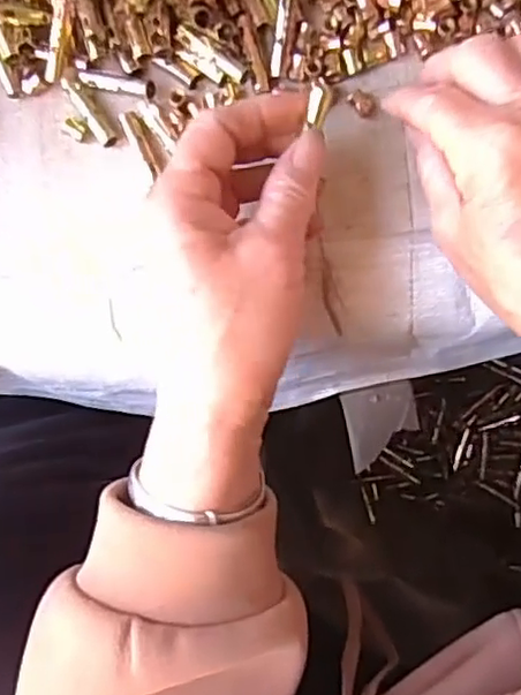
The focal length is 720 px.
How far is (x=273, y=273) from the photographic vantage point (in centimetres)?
26.4

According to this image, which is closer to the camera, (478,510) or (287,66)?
(287,66)

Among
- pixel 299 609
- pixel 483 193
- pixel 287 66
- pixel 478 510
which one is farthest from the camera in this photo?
pixel 478 510

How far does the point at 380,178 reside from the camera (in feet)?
1.098

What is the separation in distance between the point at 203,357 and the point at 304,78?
0.501 feet

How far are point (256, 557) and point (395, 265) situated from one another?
143 millimetres

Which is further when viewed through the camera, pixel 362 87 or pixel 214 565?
pixel 362 87

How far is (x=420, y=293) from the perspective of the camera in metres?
0.331

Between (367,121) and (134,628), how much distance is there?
23.6 centimetres

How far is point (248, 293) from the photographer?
0.263 m

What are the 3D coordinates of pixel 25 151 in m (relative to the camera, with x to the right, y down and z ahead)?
(-0.116, -0.097, 0.367)

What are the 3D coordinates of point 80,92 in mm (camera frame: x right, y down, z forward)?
(-87, -124, 358)

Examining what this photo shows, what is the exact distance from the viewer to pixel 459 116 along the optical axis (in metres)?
0.263

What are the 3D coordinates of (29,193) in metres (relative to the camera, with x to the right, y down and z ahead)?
(-0.114, -0.076, 0.366)

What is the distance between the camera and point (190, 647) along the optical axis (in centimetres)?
26.5

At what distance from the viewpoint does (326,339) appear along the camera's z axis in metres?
0.344

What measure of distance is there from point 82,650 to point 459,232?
21.2cm

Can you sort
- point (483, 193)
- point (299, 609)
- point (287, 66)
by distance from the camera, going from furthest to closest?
point (287, 66) → point (299, 609) → point (483, 193)

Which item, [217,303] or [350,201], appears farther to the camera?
[350,201]

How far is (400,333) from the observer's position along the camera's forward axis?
0.342 meters

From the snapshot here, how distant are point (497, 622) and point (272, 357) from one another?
0.194 meters

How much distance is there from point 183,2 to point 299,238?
12.8 centimetres

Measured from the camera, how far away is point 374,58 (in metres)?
0.328
